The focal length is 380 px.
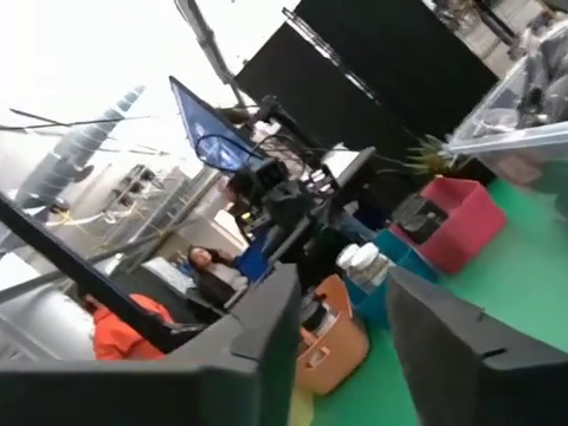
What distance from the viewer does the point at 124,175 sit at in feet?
14.642

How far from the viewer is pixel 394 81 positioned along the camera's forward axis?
2.020m

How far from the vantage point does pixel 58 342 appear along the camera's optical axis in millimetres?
3019

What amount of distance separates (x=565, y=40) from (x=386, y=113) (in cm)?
181.8

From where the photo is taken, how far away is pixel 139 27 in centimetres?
355.5

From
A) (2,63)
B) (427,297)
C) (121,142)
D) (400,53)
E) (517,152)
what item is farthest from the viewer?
(121,142)

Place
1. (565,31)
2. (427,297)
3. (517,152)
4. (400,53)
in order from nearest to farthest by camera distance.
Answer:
(427,297)
(517,152)
(565,31)
(400,53)

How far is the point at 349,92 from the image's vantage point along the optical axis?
6.913 feet

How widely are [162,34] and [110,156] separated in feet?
4.919

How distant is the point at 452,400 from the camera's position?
67 mm

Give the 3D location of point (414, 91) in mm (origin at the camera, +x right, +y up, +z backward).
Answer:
(700, 648, -2018)

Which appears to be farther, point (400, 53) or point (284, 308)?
point (400, 53)

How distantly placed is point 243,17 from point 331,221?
3.140 meters

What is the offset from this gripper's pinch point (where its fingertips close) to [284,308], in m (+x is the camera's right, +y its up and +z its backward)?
(-0.017, 0.000, 0.030)

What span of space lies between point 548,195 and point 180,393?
1.439 ft

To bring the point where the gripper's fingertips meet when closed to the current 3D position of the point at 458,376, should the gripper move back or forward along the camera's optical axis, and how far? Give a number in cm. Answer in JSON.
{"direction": "back", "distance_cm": 4.3}

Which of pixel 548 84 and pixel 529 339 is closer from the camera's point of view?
pixel 529 339

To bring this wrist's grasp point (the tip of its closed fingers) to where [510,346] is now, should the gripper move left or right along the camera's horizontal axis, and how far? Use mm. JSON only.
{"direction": "right", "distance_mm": 20}

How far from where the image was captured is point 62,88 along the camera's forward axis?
3.513 metres

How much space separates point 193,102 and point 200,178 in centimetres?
337.2

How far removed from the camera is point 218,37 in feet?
11.288

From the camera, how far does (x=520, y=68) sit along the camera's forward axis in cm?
43.8

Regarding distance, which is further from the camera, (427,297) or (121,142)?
(121,142)

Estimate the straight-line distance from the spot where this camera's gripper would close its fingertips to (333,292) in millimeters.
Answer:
676

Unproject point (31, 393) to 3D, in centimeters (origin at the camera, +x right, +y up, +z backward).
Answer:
(-2.3, -1.7, -3.6)

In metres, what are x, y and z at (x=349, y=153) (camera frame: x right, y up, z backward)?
(0.240, 0.217, -1.391)

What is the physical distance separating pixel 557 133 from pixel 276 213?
0.411 metres
